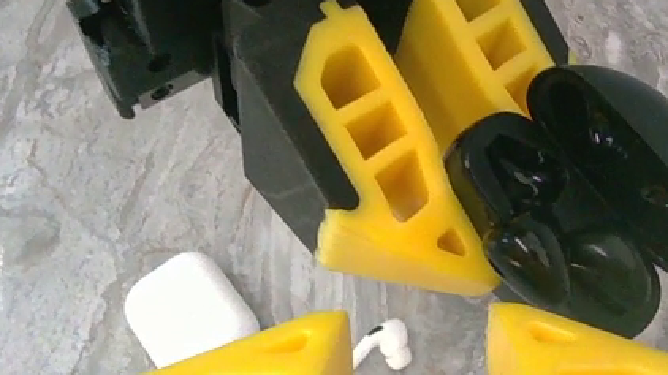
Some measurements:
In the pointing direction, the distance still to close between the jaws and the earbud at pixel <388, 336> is 14.4 cm.
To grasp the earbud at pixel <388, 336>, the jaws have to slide left.
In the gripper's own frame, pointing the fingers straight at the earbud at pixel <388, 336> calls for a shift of 1.4 cm left and 15.4 cm down.
